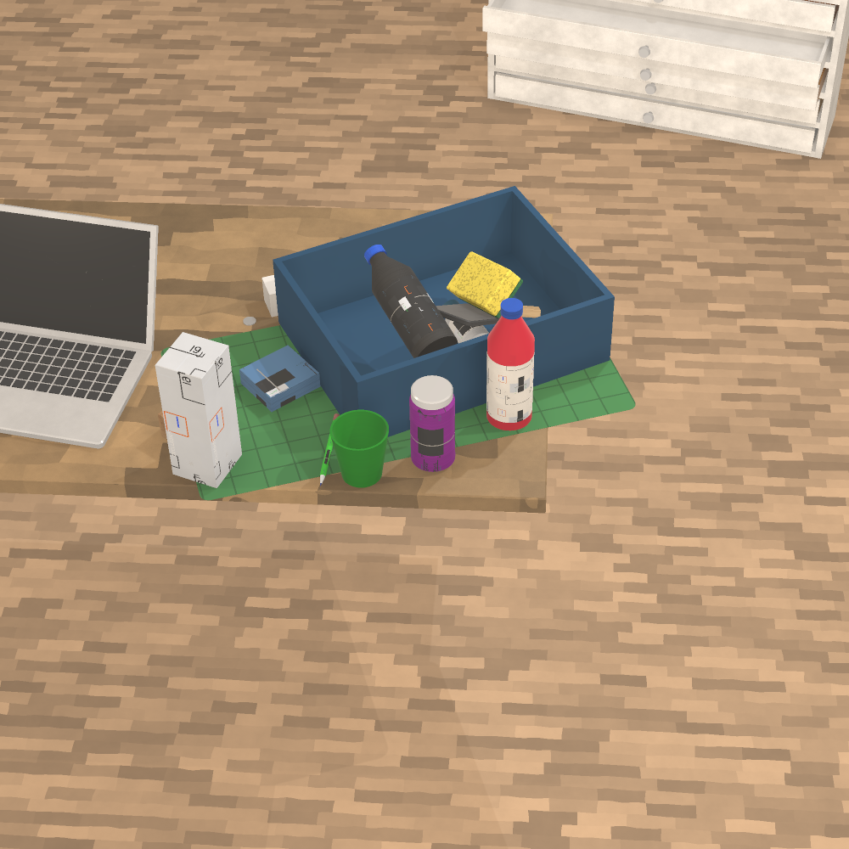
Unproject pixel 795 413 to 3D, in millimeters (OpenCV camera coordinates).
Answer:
(768, -24, 3599)

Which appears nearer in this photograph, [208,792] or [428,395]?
[428,395]

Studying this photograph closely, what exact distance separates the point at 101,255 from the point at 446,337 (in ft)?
1.755

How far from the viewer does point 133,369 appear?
2.532 metres

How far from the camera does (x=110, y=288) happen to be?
254.7 cm

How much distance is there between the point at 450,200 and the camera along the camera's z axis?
4.152 meters

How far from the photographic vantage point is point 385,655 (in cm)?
315.4

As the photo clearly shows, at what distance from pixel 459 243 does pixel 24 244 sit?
65.2cm

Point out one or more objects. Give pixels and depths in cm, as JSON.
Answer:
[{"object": "jar", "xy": [432, 424], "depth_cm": 231.6}, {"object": "box", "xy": [199, 409], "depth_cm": 227.4}]

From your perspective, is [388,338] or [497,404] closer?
[497,404]

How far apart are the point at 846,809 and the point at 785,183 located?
177.5cm

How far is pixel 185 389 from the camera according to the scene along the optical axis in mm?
2259

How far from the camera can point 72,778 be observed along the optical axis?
9.743 ft

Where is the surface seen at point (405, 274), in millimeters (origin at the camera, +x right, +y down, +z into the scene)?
(-27, -210, 2439)

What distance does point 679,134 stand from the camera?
433.7cm

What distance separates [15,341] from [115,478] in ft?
1.087

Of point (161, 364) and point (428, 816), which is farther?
point (428, 816)

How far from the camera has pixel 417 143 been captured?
432.9 cm
